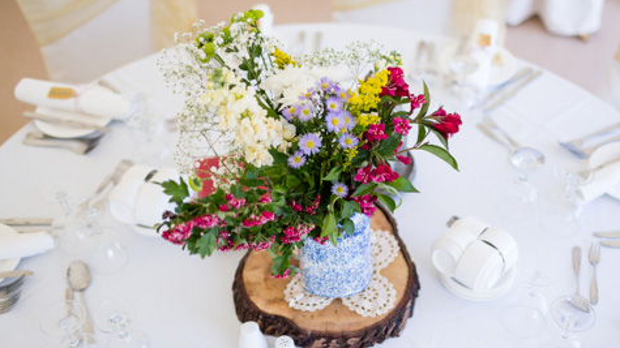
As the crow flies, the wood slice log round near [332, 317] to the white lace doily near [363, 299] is 5.7 centimeters.
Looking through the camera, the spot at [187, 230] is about 81.8 centimeters away.
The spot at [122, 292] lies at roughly 117.0 centimeters from the camera.
